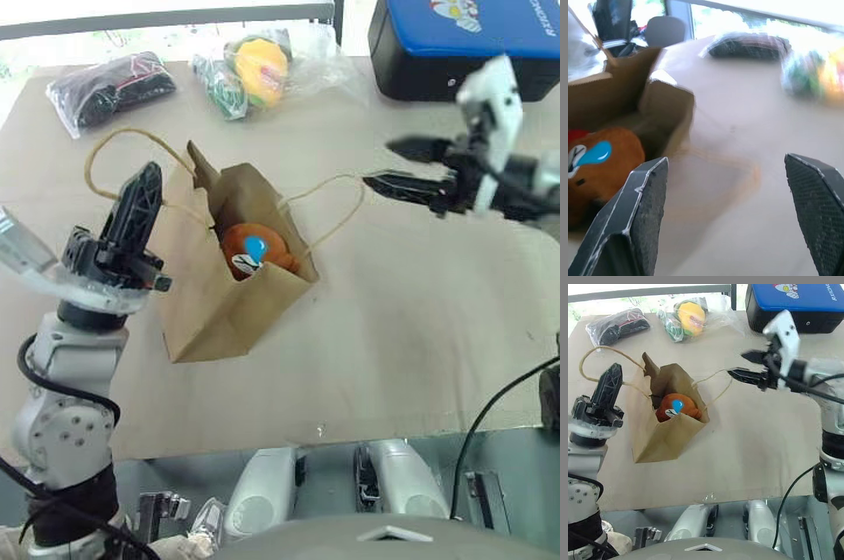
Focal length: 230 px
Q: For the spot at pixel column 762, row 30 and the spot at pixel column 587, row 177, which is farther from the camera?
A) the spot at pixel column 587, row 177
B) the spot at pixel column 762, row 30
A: B
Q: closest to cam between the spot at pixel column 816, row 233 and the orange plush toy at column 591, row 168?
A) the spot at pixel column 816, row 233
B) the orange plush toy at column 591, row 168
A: A
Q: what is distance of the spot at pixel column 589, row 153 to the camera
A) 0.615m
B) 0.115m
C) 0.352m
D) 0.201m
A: D
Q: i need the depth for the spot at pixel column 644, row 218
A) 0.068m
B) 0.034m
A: A
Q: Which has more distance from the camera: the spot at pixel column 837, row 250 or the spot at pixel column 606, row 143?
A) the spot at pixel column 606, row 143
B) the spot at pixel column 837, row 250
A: A
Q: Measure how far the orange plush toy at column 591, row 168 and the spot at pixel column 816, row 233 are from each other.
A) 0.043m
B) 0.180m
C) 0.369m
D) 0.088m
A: B
